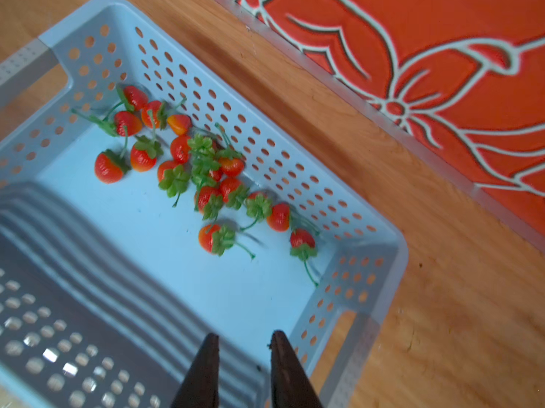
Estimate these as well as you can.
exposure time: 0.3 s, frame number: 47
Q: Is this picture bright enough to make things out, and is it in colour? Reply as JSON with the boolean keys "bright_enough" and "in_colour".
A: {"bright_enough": true, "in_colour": true}
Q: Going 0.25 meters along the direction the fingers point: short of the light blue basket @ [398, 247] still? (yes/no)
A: no
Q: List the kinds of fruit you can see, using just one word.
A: Strawberries
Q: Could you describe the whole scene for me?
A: A light blue plastic basket with holes in its sides sits on a brown wood-look surface, with a group of red strawberries with green tops gathered along one side inside it. Beyond the basket is a red panel with a white floral line design, and dark gripper fingers reach in from the bottom edge.
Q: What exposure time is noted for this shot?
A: 0.3 s
